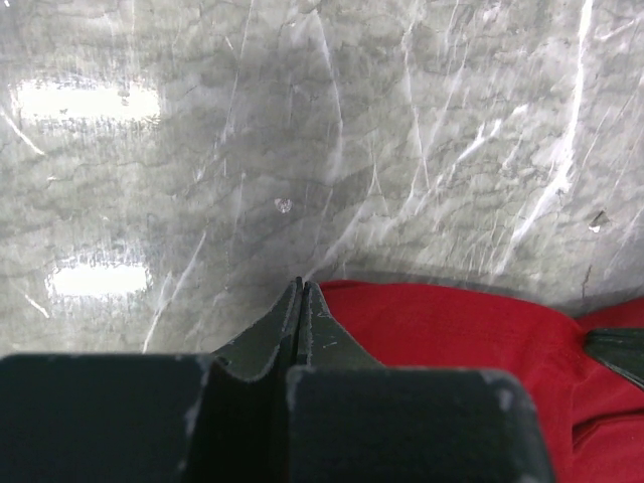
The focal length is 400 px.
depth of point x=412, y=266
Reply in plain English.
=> From where the picture was taken, point x=412, y=266 is about 19.2 centimetres away.
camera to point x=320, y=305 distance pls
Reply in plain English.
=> The camera is separated from point x=320, y=305 by 11.6 centimetres.
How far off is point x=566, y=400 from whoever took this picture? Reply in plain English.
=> Point x=566, y=400 is at a depth of 23.6 centimetres.
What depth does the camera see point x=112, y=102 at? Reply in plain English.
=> The range from the camera to point x=112, y=102 is 13.7 centimetres.
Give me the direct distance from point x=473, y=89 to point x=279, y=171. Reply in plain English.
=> The Euclidean distance from point x=473, y=89 to point x=279, y=171 measures 9.4 centimetres.
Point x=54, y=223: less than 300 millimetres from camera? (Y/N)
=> Y
